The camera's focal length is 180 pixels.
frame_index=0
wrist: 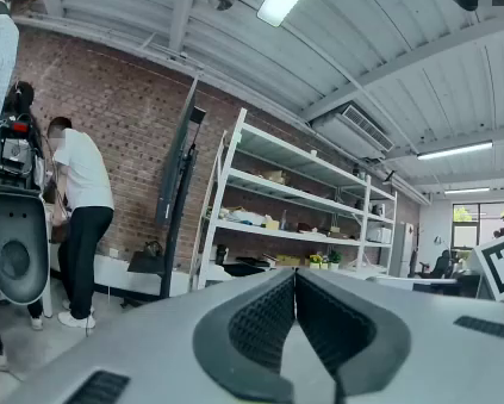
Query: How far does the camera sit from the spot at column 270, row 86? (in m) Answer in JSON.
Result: {"estimate_m": 2.22}
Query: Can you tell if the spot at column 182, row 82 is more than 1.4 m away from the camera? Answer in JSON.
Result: {"estimate": true}
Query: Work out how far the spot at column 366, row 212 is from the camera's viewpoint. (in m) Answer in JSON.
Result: {"estimate_m": 2.19}
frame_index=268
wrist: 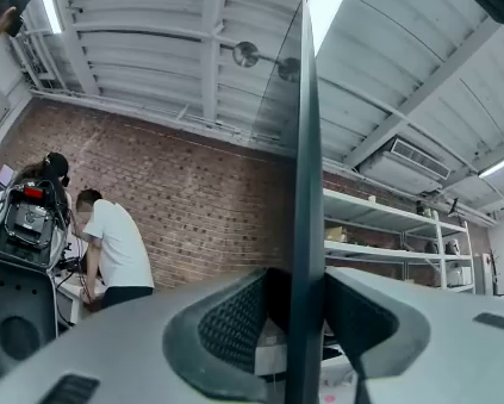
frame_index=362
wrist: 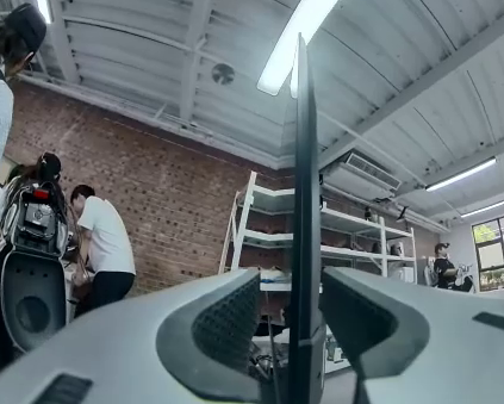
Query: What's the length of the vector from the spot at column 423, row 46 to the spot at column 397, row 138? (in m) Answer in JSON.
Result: {"estimate_m": 1.30}
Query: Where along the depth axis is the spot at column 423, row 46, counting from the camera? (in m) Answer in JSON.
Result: {"estimate_m": 0.75}
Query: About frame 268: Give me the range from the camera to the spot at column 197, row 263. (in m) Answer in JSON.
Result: {"estimate_m": 1.70}
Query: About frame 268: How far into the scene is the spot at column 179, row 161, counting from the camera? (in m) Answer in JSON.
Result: {"estimate_m": 2.00}
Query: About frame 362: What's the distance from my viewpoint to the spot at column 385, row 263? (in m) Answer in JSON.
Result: {"estimate_m": 1.96}
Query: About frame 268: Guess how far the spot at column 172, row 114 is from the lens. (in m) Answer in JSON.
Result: {"estimate_m": 2.18}
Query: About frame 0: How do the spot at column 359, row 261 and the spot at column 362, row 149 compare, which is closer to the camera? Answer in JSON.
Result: {"estimate": "spot at column 359, row 261"}
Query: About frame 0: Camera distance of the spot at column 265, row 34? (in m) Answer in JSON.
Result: {"estimate_m": 1.42}
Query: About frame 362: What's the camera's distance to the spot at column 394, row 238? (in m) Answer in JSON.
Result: {"estimate_m": 2.51}
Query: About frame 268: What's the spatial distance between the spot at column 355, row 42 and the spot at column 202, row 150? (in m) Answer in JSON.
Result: {"estimate_m": 1.92}
